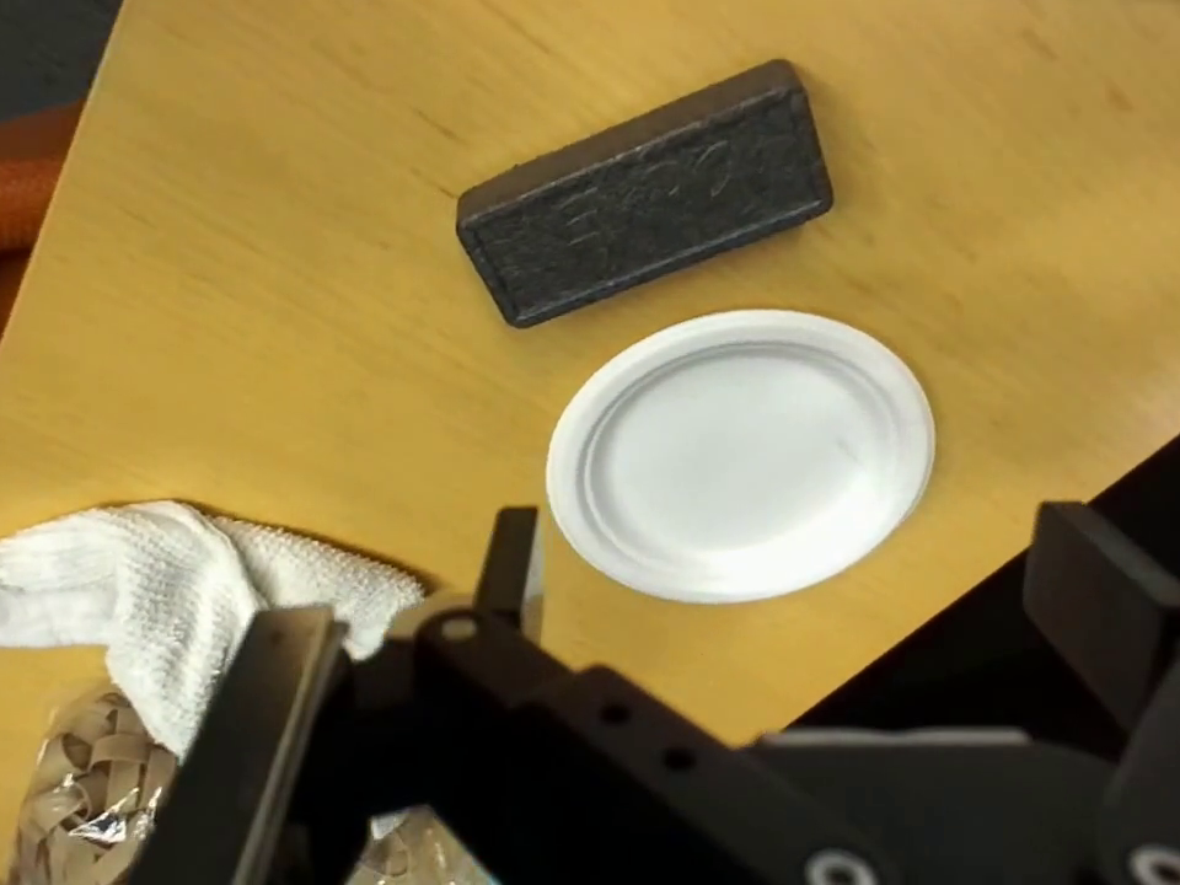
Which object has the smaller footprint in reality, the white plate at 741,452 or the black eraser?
black eraser
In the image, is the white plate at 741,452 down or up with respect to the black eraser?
down
